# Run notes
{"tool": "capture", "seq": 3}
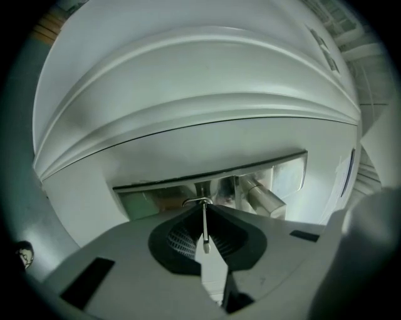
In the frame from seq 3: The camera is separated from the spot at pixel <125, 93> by 7.5cm.
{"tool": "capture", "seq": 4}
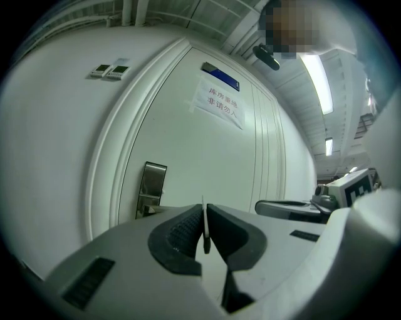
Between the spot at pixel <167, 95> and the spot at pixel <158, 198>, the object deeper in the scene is the spot at pixel <167, 95>.
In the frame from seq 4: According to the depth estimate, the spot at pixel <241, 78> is 61.0cm from the camera.
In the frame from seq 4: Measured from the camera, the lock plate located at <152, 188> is 27.0cm away.
